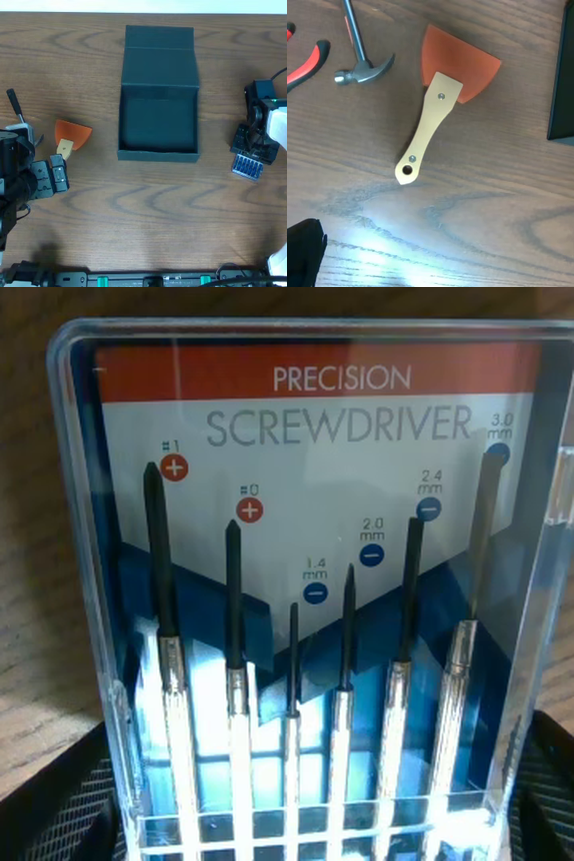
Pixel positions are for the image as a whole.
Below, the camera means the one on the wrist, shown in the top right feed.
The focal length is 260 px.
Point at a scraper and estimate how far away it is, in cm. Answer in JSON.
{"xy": [433, 112], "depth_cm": 28.3}
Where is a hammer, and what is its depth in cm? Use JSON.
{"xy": [362, 59], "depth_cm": 28.3}
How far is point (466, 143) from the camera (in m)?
0.30
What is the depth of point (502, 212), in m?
0.30
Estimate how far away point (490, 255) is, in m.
0.29
